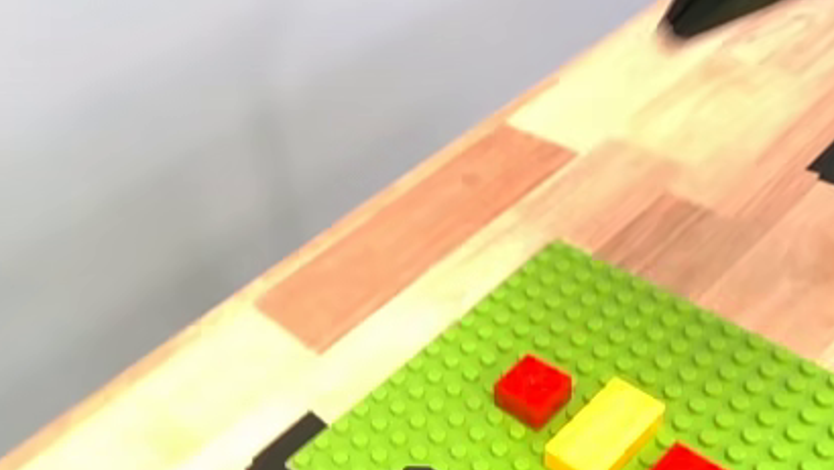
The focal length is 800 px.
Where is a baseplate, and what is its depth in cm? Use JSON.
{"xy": [822, 454], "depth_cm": 42.0}
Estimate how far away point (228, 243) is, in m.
1.275
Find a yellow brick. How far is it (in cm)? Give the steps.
Location: (609, 430)
Edge pixels: (581, 411), (629, 459)
Size in pixels = sqrt((629 - 581)**2 + (459 - 411)**2) = 68 px
Real size ~ 3.6 cm
Distance from the camera = focal length * real size / size in pixels = 800 * 3.6 / 68 = 42.4 cm
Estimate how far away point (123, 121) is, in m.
1.050
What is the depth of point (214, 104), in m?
1.130
